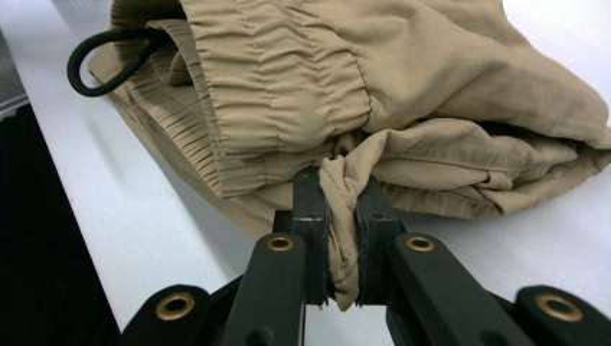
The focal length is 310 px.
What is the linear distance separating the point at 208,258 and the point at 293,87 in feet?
0.381

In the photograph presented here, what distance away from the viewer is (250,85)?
88mm

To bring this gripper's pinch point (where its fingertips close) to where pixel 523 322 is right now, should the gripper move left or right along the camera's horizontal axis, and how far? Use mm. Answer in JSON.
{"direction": "right", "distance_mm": 29}

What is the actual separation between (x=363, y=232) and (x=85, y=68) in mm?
272

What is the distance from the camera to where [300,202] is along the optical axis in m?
0.081

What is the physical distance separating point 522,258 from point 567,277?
22mm

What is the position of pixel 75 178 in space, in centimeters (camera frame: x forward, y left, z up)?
(19.5, 14.4, -0.3)

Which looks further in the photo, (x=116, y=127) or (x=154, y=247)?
(x=116, y=127)

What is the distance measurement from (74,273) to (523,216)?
332 millimetres

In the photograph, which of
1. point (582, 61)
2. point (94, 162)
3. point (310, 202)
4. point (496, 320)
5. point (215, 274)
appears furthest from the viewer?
point (582, 61)

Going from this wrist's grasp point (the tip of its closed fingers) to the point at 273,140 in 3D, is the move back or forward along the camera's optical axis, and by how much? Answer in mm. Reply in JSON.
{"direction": "back", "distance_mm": 24}

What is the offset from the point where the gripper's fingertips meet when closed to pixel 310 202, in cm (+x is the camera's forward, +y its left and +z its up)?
(-3.2, 0.7, -0.1)

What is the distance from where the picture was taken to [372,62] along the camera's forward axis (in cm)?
9.5

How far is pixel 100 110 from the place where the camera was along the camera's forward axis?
0.741 ft

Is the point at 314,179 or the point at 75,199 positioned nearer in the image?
the point at 314,179

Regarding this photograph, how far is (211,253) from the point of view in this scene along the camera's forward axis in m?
0.170

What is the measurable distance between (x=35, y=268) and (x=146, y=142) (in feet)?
0.515

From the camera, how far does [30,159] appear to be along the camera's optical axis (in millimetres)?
284

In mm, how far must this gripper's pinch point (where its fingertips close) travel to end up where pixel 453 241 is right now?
100

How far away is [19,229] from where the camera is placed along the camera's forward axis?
0.261 metres

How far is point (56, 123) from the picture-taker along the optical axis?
0.219 metres

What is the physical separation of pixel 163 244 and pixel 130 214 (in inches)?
1.19

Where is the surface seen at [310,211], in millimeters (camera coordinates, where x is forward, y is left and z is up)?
(77, -1, -9)

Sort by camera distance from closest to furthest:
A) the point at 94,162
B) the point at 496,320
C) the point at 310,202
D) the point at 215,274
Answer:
1. the point at 496,320
2. the point at 310,202
3. the point at 215,274
4. the point at 94,162

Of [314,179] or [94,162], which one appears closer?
[314,179]

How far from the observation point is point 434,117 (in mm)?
99

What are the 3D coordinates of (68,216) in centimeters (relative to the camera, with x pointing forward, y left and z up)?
(27.1, 20.6, -3.9)
